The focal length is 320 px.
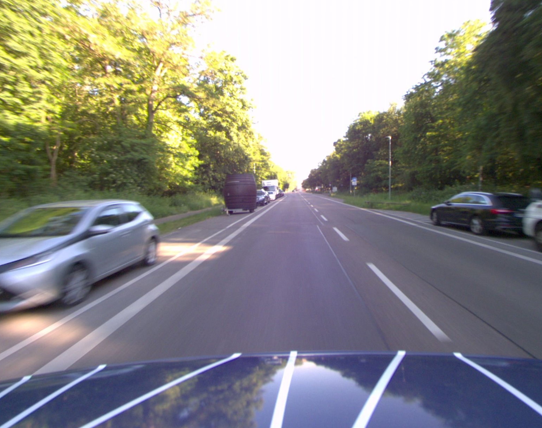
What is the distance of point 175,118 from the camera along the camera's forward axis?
2934 cm

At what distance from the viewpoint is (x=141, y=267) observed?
6.71m

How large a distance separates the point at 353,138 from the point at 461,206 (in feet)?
164

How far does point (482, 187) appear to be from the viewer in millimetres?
22378

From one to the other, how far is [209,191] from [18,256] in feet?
125

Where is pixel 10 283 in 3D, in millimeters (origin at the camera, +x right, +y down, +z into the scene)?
(-3143, 824, 4208)

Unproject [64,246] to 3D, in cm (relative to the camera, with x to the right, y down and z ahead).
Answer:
(-287, 44, 478)

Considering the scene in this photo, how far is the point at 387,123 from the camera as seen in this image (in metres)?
49.1

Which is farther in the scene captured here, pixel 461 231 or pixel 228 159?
pixel 228 159

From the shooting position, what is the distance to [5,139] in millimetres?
16081

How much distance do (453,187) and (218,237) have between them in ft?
80.9

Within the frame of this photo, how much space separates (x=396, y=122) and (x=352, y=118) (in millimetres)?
24049

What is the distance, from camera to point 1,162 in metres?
15.1

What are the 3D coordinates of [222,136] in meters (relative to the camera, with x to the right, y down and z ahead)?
(-6.06, -9.96, 40.82)

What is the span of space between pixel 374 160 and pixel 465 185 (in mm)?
26723

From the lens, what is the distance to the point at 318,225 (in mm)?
13840

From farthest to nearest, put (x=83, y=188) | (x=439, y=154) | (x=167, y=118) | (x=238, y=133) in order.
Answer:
(x=238, y=133) → (x=439, y=154) → (x=167, y=118) → (x=83, y=188)

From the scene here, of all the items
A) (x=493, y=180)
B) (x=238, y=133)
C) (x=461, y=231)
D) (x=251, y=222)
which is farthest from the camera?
(x=238, y=133)

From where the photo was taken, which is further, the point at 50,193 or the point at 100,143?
the point at 100,143

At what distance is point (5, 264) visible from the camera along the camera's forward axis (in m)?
4.31

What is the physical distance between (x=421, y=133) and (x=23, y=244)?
124ft

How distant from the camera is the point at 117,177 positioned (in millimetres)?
21543
